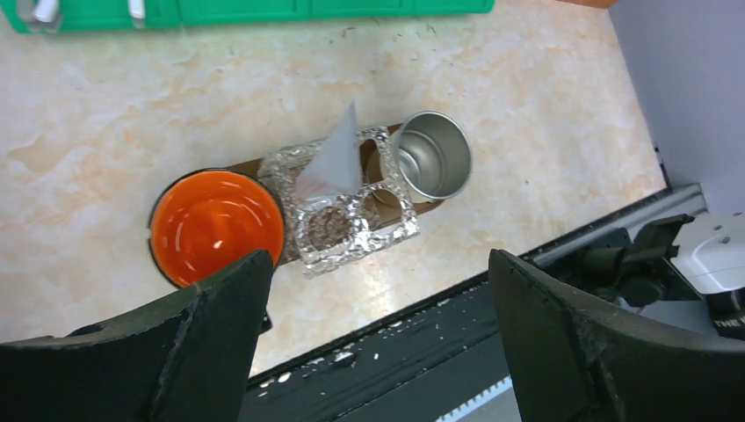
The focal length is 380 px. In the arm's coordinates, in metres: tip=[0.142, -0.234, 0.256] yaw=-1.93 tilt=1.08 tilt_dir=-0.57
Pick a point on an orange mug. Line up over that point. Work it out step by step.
Orange mug: pixel (215, 217)
Going straight down, the gripper lands at: (307, 267)
Error right in the picture ≈ -0.067 m
Error up in the picture ≈ 0.043 m
Picture right, in the arm's axes = (cos(yaw), sin(yaw)) = (cos(-1.93), sin(-1.93)) = (-0.352, -0.936)
Picture up, in the arm's axes = (-sin(yaw), cos(yaw)) = (0.936, -0.352)
Move = error right * picture right + error up * picture up = -0.067 * (-0.352, -0.936) + 0.043 * (0.936, -0.352) = (0.064, 0.048) m
New position = tip + move = (0.142, -0.234) + (0.064, 0.048) = (0.206, -0.186) m
Length of the move = sqrt(0.064^2 + 0.048^2) = 0.080 m
Already lined up (within 0.02 m)? 0.080 >= 0.02, so no
